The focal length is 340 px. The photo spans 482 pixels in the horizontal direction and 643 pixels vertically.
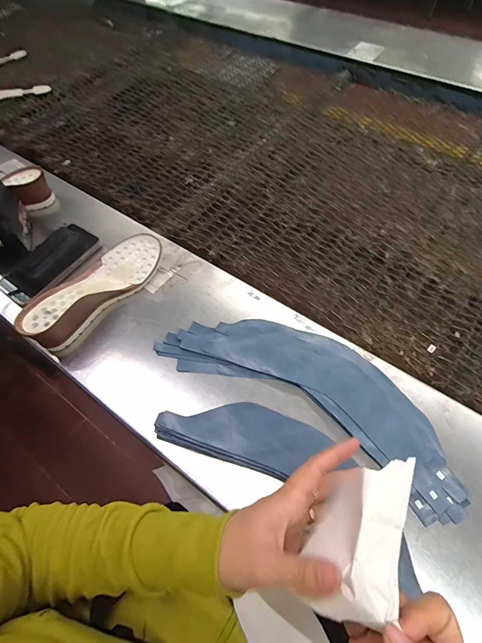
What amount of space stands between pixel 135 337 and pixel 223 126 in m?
0.570

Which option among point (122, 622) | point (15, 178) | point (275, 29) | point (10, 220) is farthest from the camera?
point (275, 29)

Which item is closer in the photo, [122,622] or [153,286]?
[122,622]

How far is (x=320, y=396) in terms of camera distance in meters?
0.412

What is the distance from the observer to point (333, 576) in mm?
200

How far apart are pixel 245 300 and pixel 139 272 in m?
0.173

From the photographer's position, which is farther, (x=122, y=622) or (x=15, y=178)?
(x=15, y=178)

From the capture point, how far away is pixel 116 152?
2.550ft

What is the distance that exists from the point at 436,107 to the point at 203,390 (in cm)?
86.5

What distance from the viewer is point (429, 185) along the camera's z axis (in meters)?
0.662

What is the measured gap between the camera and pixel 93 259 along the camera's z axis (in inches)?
22.13

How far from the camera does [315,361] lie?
0.436 metres

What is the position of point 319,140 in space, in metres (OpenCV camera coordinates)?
(0.174, -0.403, 0.749)

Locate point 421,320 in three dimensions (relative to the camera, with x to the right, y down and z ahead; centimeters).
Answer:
(27.4, -0.1, 51.0)

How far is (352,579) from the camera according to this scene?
21.0 cm

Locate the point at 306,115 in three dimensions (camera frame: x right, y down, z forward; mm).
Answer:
(157, -493, 806)

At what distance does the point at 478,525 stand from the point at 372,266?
1.248 feet

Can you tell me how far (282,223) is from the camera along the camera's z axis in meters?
0.629

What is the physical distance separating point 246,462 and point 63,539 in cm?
18.3

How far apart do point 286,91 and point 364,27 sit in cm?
41.0

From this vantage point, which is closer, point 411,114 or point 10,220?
point 10,220

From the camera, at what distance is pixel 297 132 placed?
0.769m

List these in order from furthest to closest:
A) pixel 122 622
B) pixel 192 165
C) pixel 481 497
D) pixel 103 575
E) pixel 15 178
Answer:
pixel 192 165 → pixel 15 178 → pixel 481 497 → pixel 122 622 → pixel 103 575
